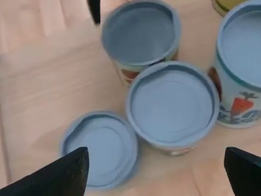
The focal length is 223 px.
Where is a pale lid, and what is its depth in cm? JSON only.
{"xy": [172, 104], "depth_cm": 16.1}
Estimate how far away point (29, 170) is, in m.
0.214
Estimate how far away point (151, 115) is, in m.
0.160
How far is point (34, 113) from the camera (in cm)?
23.3
